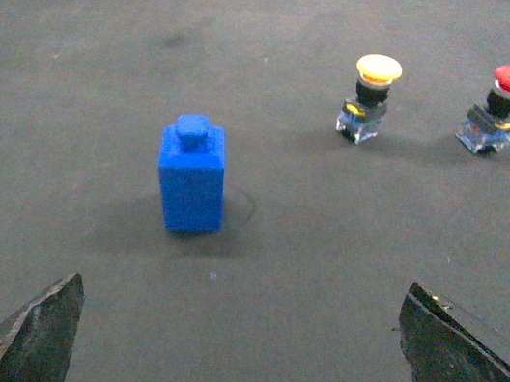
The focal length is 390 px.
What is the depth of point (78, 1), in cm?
68.0
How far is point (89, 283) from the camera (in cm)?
28.6
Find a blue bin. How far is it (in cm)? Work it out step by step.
Position in the image: (191, 160)
Endpoints: (158, 171), (223, 174)
Size in pixels = sqrt((223 - 158)^2 + (174 - 171)^2) = 65 px
True size ≈ 4.5 cm
Distance = focal length * true size / size in pixels = 390 * 4.5 / 65 = 27.0 cm
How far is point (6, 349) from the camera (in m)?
0.07
